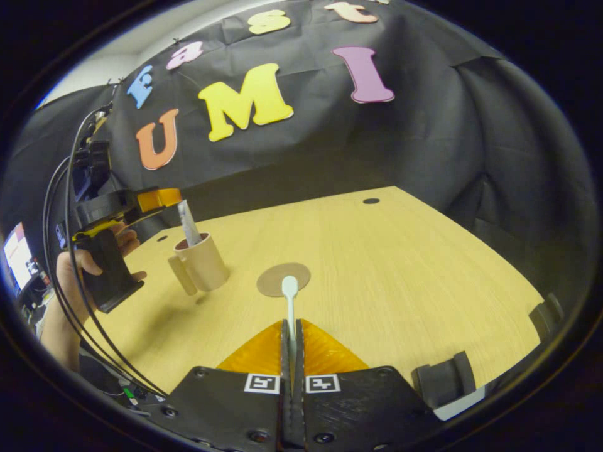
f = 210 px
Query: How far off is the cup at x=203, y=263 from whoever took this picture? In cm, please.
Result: 29.7 centimetres
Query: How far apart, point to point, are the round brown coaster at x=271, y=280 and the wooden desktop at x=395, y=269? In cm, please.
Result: 19.9 centimetres
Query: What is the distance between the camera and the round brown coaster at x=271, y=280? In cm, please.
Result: 31.9 centimetres
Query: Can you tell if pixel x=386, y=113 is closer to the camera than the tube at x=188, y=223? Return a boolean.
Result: false
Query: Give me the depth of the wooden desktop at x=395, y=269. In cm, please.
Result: 27.6 centimetres
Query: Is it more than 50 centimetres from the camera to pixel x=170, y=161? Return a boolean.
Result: true
